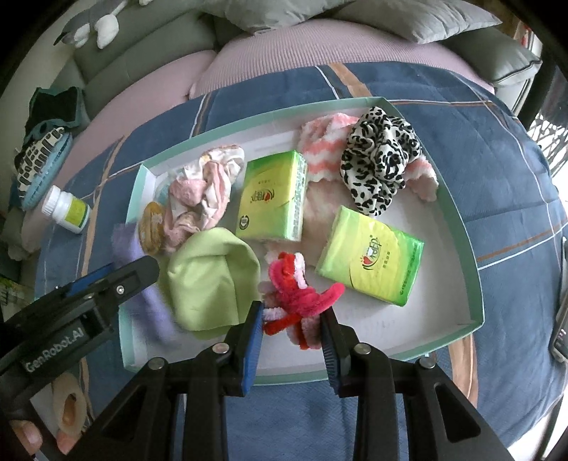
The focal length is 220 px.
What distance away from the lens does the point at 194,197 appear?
0.14 m

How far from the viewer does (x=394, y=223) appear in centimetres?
15.8

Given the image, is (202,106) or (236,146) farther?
(202,106)

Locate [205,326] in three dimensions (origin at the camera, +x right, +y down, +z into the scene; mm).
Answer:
(-62, 58, 151)

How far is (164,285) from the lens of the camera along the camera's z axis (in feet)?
0.53

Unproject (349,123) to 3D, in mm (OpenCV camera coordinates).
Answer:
(54, -110, 162)

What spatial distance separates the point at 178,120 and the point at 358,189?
0.32 m

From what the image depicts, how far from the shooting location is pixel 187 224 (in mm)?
142

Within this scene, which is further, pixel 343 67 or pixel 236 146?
pixel 343 67

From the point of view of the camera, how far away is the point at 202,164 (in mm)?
150

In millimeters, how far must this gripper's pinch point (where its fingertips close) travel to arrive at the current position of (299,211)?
64

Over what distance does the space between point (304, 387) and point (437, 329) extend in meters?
0.11

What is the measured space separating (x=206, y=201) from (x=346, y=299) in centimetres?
12.1

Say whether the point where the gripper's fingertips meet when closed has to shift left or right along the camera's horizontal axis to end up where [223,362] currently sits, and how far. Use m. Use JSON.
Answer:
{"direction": "left", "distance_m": 0.025}

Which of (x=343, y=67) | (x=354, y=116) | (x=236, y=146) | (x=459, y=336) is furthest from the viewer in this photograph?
(x=343, y=67)

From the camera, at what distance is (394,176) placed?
12.8 cm

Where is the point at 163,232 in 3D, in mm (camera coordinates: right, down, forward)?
(-110, -16, 170)

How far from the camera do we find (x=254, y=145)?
212 mm

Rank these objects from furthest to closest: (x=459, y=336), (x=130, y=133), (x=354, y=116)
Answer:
1. (x=130, y=133)
2. (x=354, y=116)
3. (x=459, y=336)

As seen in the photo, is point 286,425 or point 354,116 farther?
point 354,116

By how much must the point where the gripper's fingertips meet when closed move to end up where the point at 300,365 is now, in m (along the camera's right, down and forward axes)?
(0.008, 0.046, 0.013)

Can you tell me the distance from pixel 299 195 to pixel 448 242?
0.12 m

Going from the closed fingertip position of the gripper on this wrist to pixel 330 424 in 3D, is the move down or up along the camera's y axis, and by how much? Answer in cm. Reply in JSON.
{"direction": "down", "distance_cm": 9.1}

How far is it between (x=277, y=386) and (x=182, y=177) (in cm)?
17.1

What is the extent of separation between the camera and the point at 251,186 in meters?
0.15

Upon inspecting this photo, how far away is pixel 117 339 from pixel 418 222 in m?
0.32

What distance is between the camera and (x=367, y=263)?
12.6cm
